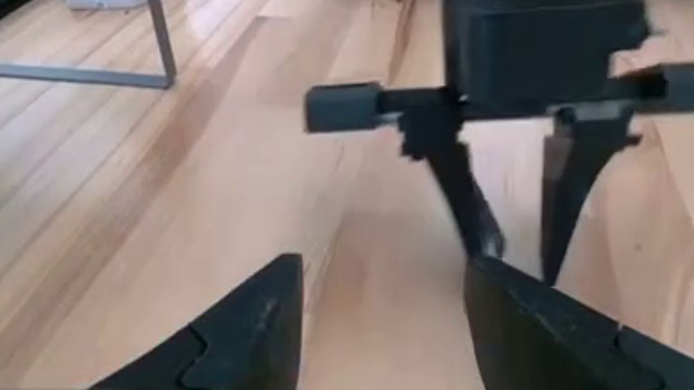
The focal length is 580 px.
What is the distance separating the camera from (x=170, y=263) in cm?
29.4

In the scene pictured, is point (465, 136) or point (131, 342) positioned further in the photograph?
point (465, 136)

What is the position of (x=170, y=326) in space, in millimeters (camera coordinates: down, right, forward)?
(60, -81, 264)

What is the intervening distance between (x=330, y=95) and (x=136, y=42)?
31.5 cm

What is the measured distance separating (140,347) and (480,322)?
199mm

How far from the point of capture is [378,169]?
1.158ft

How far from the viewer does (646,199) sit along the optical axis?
1.071 ft

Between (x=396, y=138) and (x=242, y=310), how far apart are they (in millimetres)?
303

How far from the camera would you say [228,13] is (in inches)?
21.40

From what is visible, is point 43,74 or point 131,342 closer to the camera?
point 131,342

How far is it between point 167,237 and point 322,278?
0.090 m

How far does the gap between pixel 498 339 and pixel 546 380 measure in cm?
1.5

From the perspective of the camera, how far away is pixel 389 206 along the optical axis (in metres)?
0.326

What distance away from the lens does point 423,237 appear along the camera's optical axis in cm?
30.6

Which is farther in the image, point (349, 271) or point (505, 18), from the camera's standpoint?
point (349, 271)

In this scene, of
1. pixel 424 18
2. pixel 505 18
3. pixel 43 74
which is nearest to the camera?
pixel 505 18

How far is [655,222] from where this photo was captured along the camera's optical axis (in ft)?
1.024

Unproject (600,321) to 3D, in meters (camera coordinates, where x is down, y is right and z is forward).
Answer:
(0.017, 0.033, 0.077)

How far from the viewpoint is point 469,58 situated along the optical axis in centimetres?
20.6

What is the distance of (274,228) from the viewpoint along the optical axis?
31.3 centimetres

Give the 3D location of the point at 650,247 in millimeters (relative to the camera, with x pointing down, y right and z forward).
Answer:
(27, 155, 298)

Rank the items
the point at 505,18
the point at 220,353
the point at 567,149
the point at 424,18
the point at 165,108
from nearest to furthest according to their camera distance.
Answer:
the point at 220,353, the point at 505,18, the point at 567,149, the point at 165,108, the point at 424,18

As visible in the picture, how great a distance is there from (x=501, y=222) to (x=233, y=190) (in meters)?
0.153
